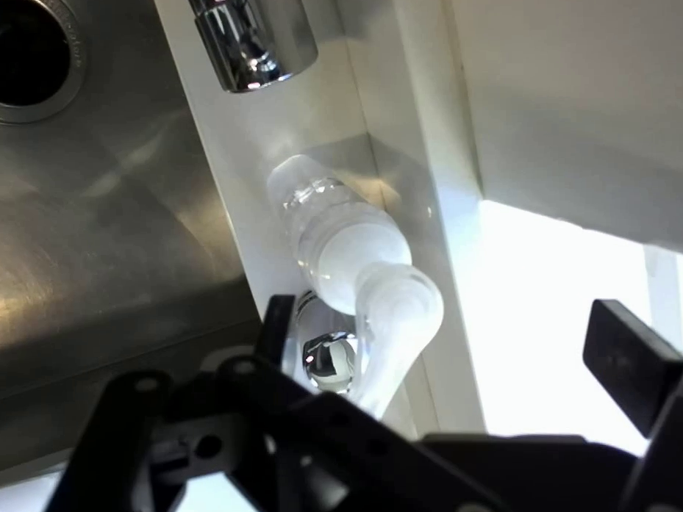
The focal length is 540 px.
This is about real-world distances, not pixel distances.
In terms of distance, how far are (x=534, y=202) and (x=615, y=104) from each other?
62 millimetres

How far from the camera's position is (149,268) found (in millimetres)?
492

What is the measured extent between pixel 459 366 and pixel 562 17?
0.189 m

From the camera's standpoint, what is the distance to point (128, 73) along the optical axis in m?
0.457

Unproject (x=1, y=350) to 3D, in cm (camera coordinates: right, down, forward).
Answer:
(-30.5, 8.5, 48.2)

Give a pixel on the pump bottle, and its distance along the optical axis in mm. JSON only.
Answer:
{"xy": [353, 261], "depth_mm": 211}

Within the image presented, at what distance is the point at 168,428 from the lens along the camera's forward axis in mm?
100

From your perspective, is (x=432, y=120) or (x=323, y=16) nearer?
(x=432, y=120)

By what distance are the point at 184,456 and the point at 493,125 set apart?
172 mm

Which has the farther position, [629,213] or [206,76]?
[206,76]

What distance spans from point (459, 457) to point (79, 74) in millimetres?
469

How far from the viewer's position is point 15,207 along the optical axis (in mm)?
461

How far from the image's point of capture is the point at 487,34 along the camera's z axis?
20.5 cm

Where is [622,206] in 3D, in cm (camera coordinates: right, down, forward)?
(8.2, -1.5, 15.8)

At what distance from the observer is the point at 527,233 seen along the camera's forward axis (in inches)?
10.24

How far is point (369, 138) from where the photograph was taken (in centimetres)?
33.7

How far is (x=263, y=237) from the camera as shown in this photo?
1.106 ft

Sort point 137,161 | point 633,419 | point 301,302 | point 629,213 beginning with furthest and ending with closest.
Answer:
1. point 137,161
2. point 301,302
3. point 629,213
4. point 633,419
